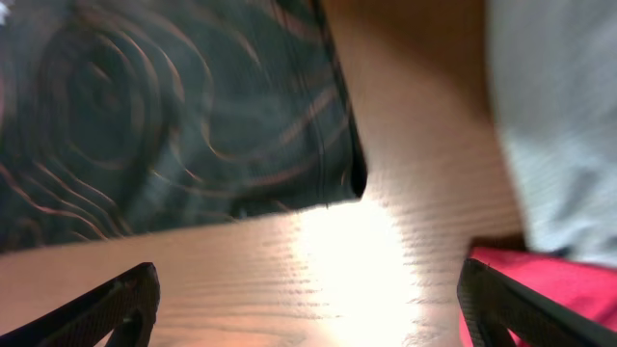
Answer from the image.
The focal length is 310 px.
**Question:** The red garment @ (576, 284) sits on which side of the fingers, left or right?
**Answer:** right

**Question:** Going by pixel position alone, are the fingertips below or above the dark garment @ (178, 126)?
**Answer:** below

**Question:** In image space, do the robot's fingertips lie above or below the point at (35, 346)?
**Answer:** above

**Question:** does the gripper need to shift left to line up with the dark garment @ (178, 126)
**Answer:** yes

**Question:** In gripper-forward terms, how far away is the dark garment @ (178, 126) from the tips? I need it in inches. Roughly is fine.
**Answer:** 4 in

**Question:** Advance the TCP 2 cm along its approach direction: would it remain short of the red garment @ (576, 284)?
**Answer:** yes

